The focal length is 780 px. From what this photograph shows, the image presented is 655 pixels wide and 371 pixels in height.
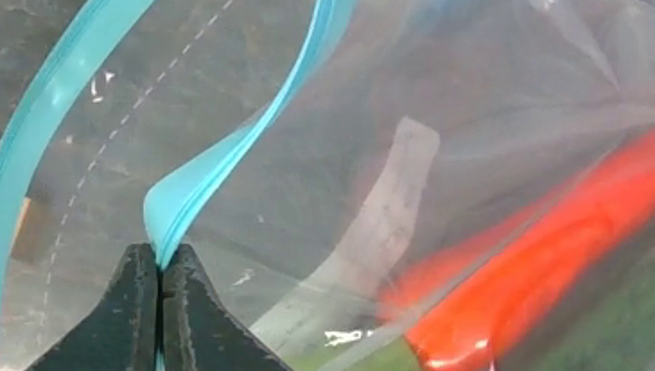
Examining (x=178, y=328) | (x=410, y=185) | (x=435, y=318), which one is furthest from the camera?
(x=410, y=185)

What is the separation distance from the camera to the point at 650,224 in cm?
31.1

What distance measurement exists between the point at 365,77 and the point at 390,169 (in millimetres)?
39

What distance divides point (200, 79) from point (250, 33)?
2.9 cm

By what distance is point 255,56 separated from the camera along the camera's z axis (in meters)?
0.33

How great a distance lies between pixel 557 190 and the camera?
312 mm

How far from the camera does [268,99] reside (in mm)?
322

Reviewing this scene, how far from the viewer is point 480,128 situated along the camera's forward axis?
321mm

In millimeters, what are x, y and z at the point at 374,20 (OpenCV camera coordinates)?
(17, -66, 318)

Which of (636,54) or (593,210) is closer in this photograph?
(593,210)

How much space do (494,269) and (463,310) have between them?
0.02 m

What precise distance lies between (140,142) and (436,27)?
128 mm

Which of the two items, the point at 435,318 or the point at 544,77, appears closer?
the point at 435,318

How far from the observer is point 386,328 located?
0.30m

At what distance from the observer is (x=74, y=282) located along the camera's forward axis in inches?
12.06

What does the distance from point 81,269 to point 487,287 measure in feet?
0.51

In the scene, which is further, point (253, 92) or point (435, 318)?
point (253, 92)

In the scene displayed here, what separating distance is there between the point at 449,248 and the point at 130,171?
13.0 centimetres

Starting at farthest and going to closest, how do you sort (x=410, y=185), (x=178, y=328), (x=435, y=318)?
(x=410, y=185)
(x=435, y=318)
(x=178, y=328)

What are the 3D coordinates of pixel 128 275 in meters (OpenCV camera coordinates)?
(-0.032, 0.014, 0.121)

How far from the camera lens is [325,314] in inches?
11.71

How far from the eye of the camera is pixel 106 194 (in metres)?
0.31

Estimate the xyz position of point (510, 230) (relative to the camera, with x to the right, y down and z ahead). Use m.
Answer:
(0.066, 0.017, 0.309)
